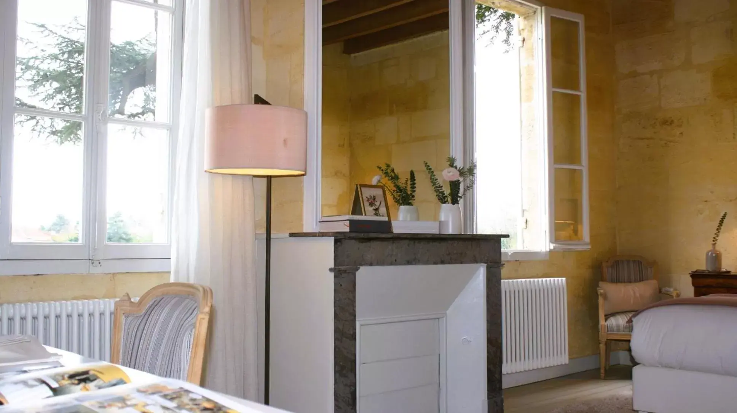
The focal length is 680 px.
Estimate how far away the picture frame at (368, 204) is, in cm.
342.6
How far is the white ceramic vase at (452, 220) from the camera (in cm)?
371.3
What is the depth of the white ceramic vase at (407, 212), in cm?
364.1
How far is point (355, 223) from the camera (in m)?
3.115
